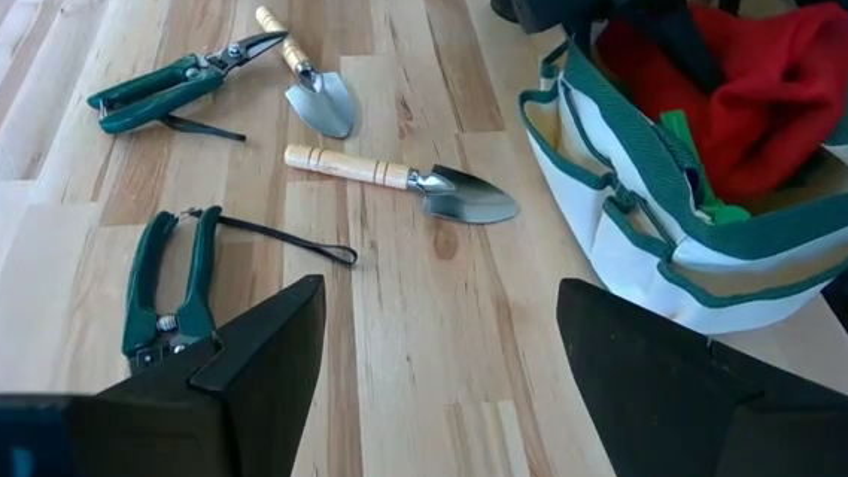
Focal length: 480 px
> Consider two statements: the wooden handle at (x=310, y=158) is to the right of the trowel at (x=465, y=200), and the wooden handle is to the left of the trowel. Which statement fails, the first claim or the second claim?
The first claim
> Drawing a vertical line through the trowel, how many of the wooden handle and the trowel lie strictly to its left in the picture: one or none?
One
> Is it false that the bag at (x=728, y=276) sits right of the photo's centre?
No
